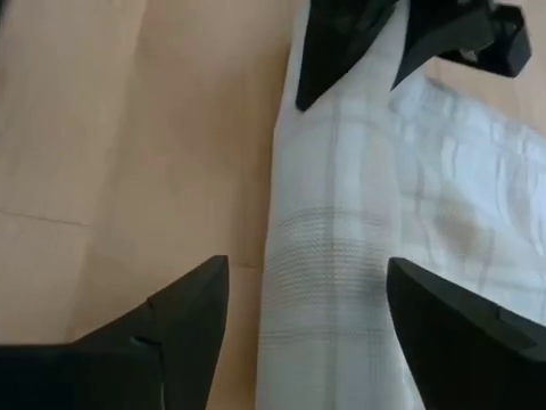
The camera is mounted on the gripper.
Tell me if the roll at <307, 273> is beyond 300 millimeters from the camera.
no
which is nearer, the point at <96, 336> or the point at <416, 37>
the point at <96, 336>
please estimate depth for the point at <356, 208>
approx. 134 millimeters
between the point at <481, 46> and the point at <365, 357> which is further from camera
the point at <481, 46>
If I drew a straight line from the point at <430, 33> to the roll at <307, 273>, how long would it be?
approx. 122 millimeters
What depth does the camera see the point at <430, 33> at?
approx. 164 millimeters
